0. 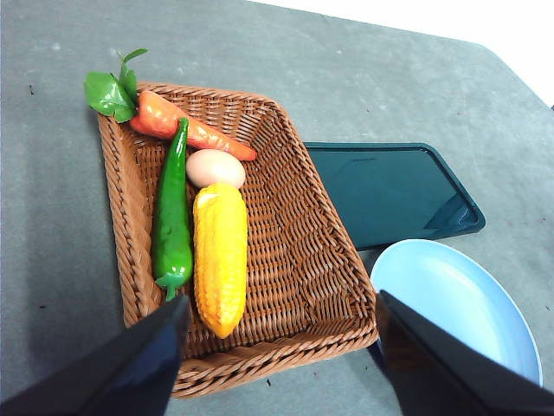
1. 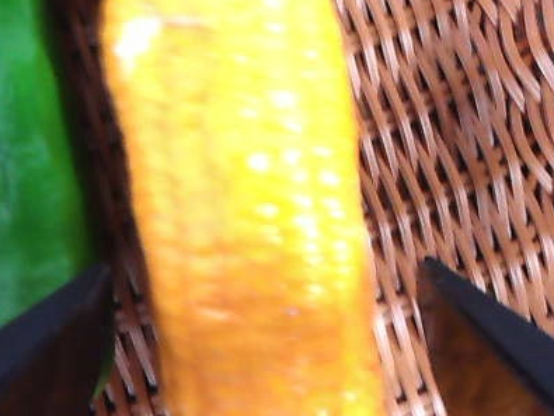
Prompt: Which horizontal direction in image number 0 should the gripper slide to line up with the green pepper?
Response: left

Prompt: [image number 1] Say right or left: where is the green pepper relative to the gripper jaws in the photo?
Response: left

